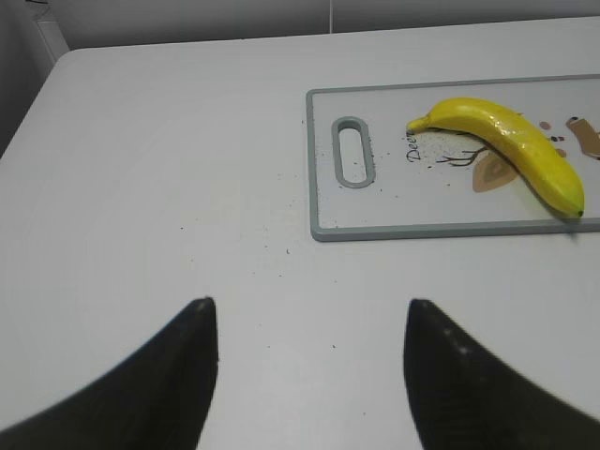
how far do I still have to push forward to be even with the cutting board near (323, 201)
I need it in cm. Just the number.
31.7
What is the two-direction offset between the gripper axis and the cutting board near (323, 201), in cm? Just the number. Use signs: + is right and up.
[+1.6, -7.3]
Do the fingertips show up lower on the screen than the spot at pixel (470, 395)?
no
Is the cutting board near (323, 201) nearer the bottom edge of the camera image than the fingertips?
no
